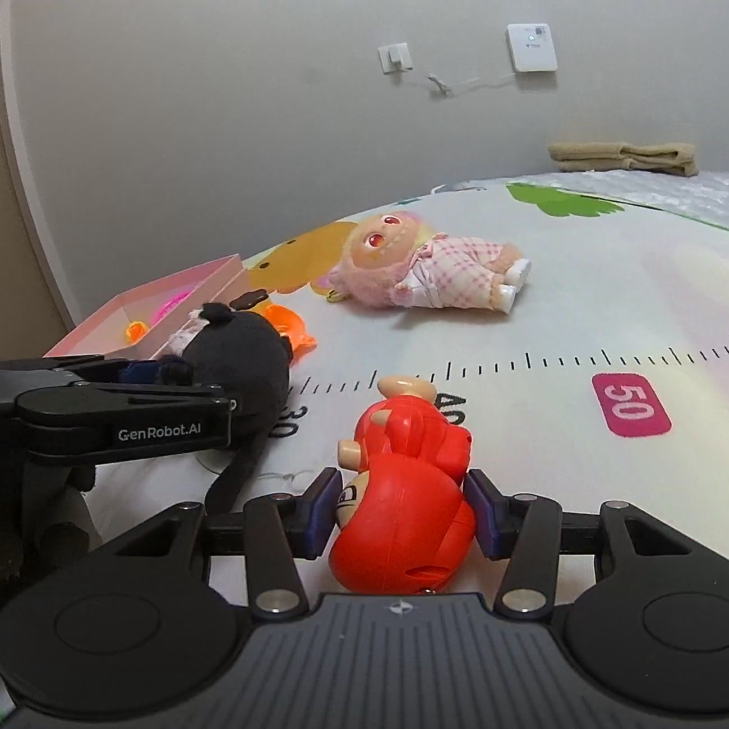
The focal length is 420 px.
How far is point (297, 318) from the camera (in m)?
0.34
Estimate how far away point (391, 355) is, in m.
0.29
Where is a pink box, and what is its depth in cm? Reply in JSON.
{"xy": [221, 279], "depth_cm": 36.3}
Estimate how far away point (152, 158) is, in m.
1.07
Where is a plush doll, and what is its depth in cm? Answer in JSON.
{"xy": [393, 264], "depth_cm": 32.6}
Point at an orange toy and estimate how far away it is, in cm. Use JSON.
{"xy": [409, 525], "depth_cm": 10.5}
